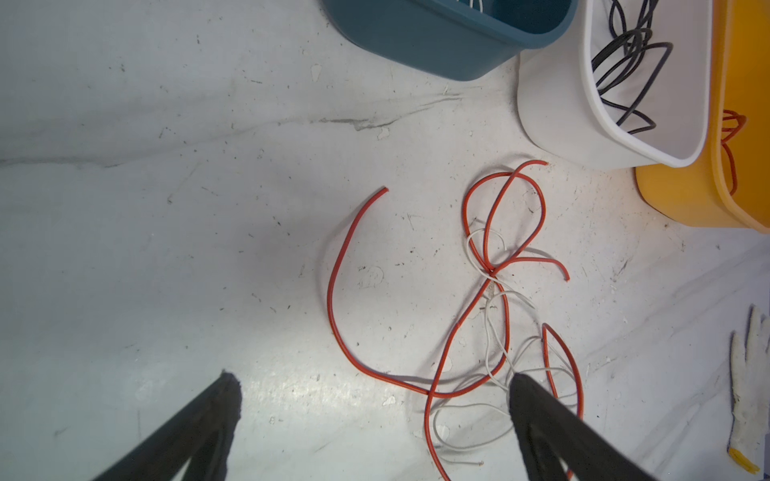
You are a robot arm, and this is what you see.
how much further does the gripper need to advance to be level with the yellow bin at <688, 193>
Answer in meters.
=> 0.186
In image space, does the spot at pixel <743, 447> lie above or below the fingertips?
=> below
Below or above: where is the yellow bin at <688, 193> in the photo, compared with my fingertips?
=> above
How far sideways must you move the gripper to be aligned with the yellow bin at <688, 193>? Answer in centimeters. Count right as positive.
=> 30.3
